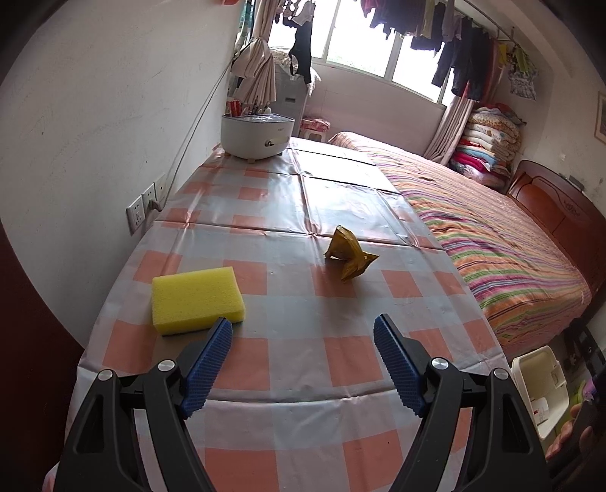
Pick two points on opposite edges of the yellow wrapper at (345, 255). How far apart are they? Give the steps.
Actual size ≈ 5.9 cm
Edge pixels: (330, 242), (364, 271)
Size in pixels = sqrt((364 - 330)^2 + (271 - 242)^2) = 45 px
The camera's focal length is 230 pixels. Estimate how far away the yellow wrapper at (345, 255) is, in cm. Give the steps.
Distance = focal length * actual size / size in pixels = 230 * 5.9 / 45 = 30.2 cm
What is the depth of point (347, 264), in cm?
31.4
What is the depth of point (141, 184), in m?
0.549
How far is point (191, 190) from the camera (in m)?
0.405
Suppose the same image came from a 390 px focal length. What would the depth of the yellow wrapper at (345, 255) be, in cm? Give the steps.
Distance = focal length * actual size / size in pixels = 390 * 5.9 / 45 = 51.1 cm
